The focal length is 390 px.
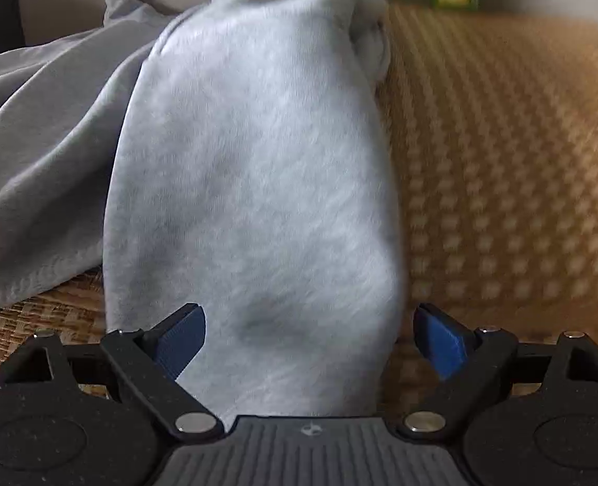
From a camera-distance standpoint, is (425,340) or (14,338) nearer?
(425,340)

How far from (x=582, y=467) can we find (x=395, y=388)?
4.30 inches

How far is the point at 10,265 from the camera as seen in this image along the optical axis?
0.206 meters

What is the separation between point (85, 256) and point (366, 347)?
0.173 metres

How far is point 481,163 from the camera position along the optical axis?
20.9 cm

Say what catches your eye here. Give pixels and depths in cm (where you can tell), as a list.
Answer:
- grey sweatshirt [249, 170]
- woven mat [537, 170]: 20.0 cm

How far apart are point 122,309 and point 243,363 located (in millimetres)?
60

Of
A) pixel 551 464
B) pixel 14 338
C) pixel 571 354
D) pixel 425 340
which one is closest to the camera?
pixel 551 464

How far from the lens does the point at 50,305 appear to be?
0.642 feet

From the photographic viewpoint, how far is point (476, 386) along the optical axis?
0.067 m

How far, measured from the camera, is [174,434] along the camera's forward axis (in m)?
0.056

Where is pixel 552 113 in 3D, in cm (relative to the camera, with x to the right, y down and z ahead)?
(18.8, -9.5, 23.4)

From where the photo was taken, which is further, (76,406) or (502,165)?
(502,165)

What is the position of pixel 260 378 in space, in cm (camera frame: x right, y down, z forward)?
(-1.5, 5.1, 14.2)

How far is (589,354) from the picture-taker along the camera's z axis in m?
0.069

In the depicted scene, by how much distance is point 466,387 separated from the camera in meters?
0.067

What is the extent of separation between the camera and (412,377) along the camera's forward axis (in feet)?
0.483
